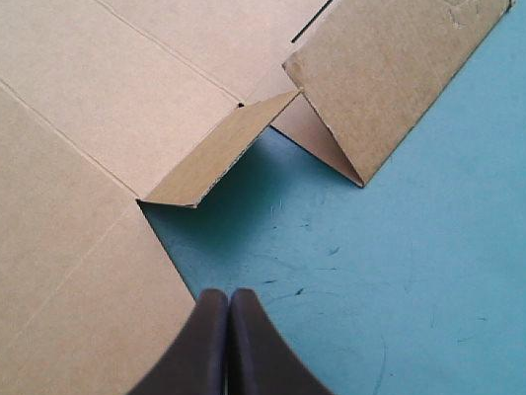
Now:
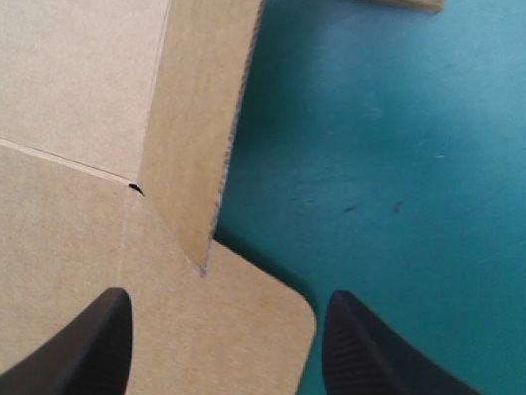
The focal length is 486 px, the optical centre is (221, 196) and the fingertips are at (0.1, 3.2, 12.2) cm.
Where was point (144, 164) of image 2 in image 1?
[158, 187]
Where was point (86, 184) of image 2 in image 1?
[106, 187]
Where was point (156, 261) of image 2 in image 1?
[117, 259]
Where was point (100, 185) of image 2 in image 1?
[115, 191]
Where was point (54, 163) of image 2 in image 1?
[94, 167]
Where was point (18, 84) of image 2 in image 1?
[104, 117]
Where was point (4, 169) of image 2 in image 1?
[54, 156]
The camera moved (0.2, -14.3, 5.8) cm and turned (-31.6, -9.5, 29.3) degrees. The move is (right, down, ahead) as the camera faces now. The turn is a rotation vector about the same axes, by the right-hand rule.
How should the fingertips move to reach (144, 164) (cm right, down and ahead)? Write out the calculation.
In image 1: (158, 187)
Lens distortion: small
Corrected for the turn = (158, 187) rotated by (31.6, 9.5, -29.3) degrees = (162, -82)
Shift in y = -82 - 164 = -246 px
Pixels from centre = -82 - 196 = -278 px
Depth = (focal length * move down - pixels from centre * move ahead) / shift = (486 * (-14.3) - (-278) * 5.8) / (-246) = (-6949.8 - (-1612.4)) / (-246) = -5337.4 / (-246) = 21.7 cm
Right of the camera = (x - centre x) * depth / focal length = (144 - 221) * 21.7 / 486 = -3.4 cm
Down from the camera = (y - centre y) * depth / focal length = (164 - 196) * 21.7 / 486 = -1.4 cm
From the fingertips = (right, down, depth) - fingertips = (-3.4, -1.4, 21.7) - (0.1, 3.2, 12.2) = (-3.5, -4.6, 9.5) cm
Between the fingers? no
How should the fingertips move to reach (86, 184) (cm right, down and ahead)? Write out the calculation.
In image 1: (106, 187)
Lens distortion: small
Corrected for the turn = (106, 187) rotated by (31.6, 9.5, -29.3) degrees = (114, -49)
Shift in y = -49 - 184 = -233 px
Pixels from centre = -49 - 196 = -245 px
Depth = (focal length * move down - pixels from centre * move ahead) / shift = (486 * (-14.3) - (-245) * 5.8) / (-233) = (-6949.8 - (-1421)) / (-233) = -5528.8 / (-233) = 23.7 cm
Right of the camera = (x - centre x) * depth / focal length = (86 - 221) * 23.7 / 486 = -6.6 cm
Down from the camera = (y - centre y) * depth / focal length = (184 - 196) * 23.7 / 486 = -0.6 cm
From the fingertips = (right, down, depth) - fingertips = (-6.6, -0.6, 23.7) - (0.1, 3.2, 12.2) = (-6.7, -3.8, 11.5) cm
Between the fingers? no
